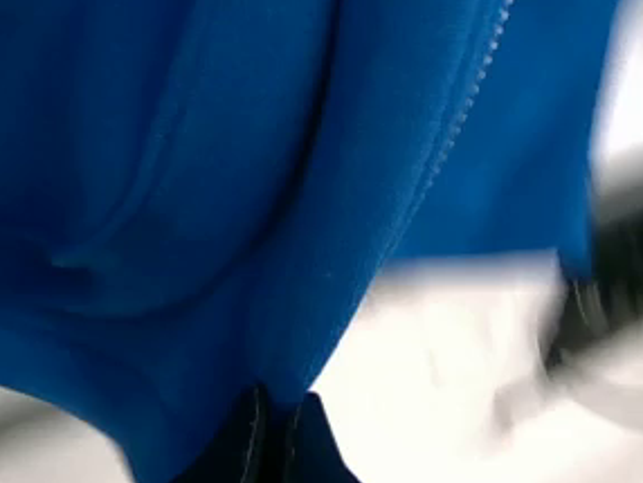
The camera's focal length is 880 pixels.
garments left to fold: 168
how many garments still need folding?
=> there are 168 garments left to fold.
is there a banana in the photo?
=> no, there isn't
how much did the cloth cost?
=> i can't tell the price from a photo.
Tell me the distance from the viewpoint to the point seen at (257,365).
=> 0.137 meters
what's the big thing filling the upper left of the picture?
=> blue fabric
